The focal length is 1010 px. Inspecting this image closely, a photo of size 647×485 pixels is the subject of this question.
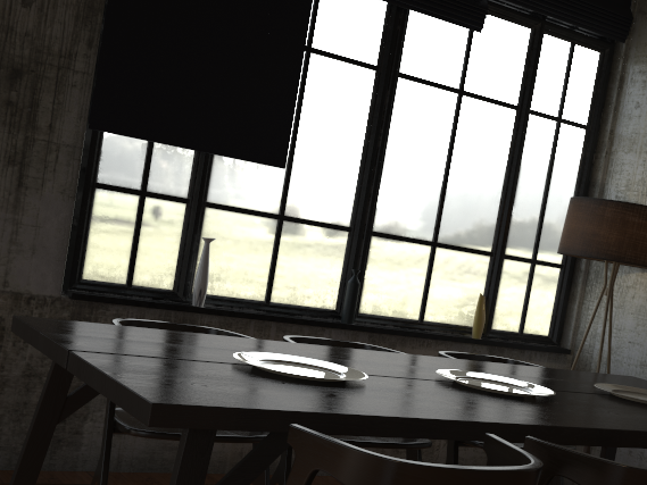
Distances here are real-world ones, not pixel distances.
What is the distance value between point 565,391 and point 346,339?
2.01 metres

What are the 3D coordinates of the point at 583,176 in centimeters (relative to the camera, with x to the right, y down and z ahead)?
(192, -49, 743)

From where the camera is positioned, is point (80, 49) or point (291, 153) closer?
point (80, 49)

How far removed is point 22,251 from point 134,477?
142 centimetres

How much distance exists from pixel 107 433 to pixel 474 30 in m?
3.79

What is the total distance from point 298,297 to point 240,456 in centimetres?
105

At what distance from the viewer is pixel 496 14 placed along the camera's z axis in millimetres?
6901

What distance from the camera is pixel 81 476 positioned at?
553 centimetres

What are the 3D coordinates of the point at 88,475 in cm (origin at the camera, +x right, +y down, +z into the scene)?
(-131, 130, 557)

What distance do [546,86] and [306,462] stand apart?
5.00m

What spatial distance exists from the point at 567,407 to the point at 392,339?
256 cm

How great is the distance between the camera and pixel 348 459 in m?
2.68

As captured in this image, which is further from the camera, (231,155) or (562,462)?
(231,155)

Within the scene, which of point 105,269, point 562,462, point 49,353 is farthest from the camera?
point 105,269

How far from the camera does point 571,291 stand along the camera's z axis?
749 cm

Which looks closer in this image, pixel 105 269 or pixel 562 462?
pixel 562 462

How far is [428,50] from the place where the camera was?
6.66 meters

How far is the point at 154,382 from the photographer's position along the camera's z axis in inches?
123

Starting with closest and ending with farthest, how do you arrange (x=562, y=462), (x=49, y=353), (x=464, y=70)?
(x=562, y=462)
(x=49, y=353)
(x=464, y=70)

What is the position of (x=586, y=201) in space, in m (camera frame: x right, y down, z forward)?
(1.70, -0.26, 6.50)

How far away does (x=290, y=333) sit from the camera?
20.4 ft

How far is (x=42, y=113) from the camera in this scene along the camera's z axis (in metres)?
5.37

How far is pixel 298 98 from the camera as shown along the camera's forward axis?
20.4 feet
